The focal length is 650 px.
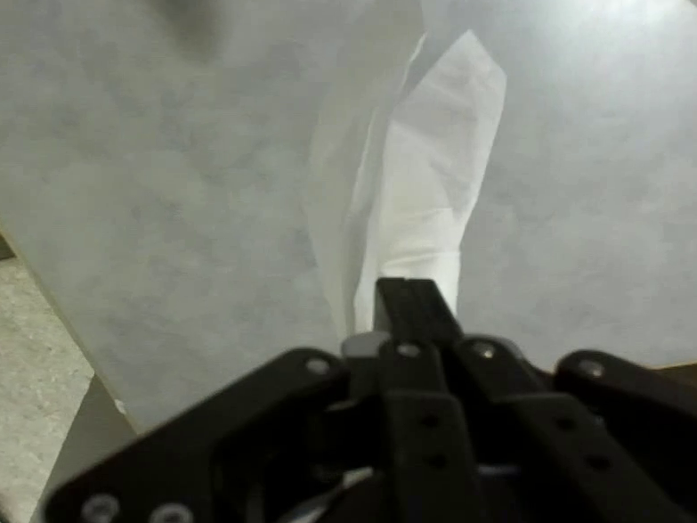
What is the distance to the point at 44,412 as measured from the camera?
1999mm

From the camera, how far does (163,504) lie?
0.085 meters

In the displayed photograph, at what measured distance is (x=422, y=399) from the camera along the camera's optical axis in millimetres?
104

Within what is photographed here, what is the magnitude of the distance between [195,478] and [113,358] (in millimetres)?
664

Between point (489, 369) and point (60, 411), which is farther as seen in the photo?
point (60, 411)

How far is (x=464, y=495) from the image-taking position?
0.083 m

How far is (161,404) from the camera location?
2.450 ft

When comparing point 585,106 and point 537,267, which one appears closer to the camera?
point 585,106

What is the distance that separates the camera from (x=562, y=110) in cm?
52.0

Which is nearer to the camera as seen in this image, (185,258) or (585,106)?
(585,106)

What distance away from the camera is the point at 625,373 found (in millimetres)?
123

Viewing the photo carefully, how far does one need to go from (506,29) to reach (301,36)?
0.494 ft

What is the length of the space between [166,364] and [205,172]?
0.253m

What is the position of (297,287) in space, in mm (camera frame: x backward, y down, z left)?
(-635, 25, 50)

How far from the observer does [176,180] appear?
56.7 centimetres

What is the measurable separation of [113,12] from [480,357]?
45.6cm

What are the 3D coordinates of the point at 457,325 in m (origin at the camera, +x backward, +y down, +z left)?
(-0.142, 0.014, -0.023)

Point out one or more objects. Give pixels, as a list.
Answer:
- white tissue [436, 166]
